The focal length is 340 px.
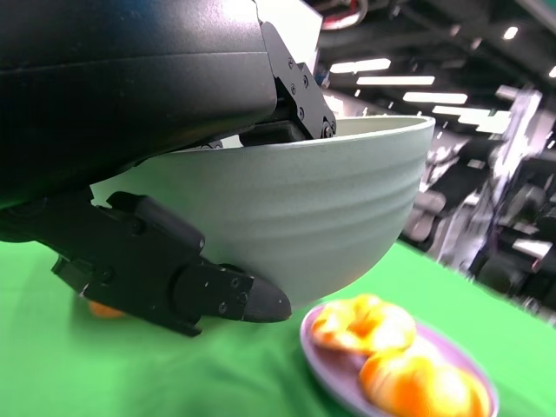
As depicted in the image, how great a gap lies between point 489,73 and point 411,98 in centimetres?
123.5

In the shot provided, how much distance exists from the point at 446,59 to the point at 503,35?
3.426 ft

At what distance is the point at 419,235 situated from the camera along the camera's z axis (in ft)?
6.268

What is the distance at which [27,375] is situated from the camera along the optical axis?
0.256m

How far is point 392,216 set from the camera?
116 mm

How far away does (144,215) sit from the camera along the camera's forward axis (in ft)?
0.241

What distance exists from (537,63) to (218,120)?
6.371 m

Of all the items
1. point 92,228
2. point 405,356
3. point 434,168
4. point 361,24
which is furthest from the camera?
point 361,24

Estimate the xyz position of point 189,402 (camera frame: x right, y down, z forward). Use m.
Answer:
(-0.074, 0.153, 0.267)

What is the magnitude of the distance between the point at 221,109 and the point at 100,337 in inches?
12.89

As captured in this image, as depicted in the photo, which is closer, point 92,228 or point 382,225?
point 92,228

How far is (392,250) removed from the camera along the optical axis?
2.634 feet

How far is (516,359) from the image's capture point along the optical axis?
0.448 m

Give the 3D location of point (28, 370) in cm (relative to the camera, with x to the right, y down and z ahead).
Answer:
(-19.8, 12.5, 26.1)

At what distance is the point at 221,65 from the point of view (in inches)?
2.44

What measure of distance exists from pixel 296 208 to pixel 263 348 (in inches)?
11.48

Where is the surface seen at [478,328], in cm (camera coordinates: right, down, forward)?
(29.6, 18.2, 51.2)

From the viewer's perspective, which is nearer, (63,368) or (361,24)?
(63,368)

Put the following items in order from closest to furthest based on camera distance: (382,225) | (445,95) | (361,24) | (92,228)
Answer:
(92,228), (382,225), (361,24), (445,95)

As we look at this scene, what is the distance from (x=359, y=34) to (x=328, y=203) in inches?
235.17

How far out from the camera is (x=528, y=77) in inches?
205.59

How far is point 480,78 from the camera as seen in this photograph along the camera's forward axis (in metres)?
5.550
